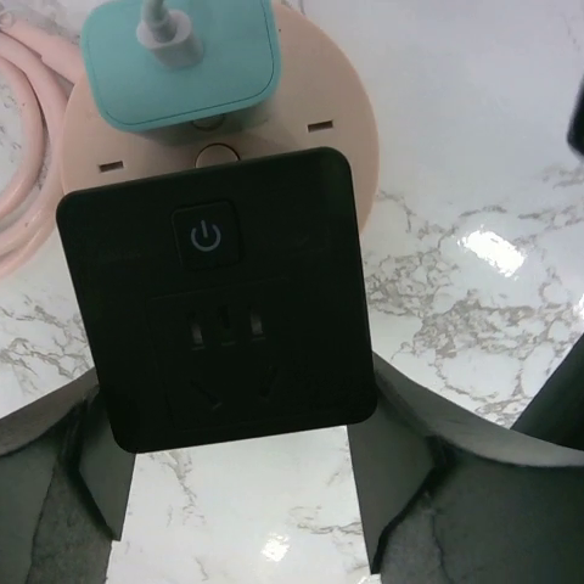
Which way would a fan aimed from the round pink outlet hub at (341, 110) at the teal plug at (198, 93) push the air, right or left as seen by the camera? -> left
Starting from the centre of the picture, which direction leads toward the teal plug at (198, 93), right or left? -> left
Going from the bottom of the image toward the top, which do you get to later: the teal plug at (198, 93) or the black square plug at (218, 315)? -> the teal plug
Switching this landscape shot to portrait by rotating it 90 degrees to the right, is the black square plug at (218, 315) below or above the round pink outlet hub at (341, 110)? -> above
